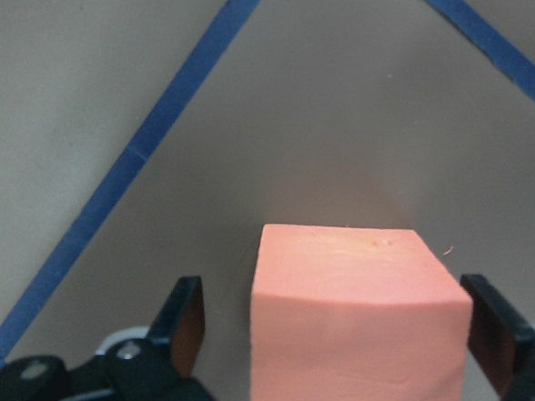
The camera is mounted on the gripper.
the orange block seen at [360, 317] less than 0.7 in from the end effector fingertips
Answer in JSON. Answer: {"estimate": false}
